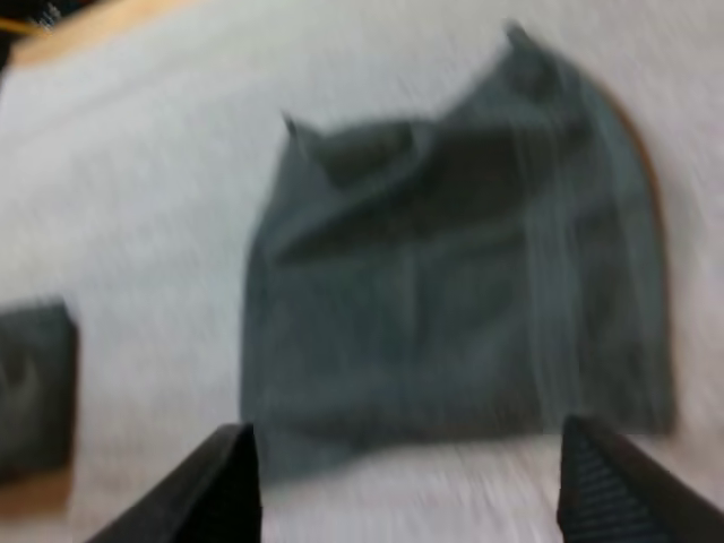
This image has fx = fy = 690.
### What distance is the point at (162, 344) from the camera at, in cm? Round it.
55 centimetres

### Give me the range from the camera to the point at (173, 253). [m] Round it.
0.57 metres

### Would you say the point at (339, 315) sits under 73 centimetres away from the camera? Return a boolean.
true

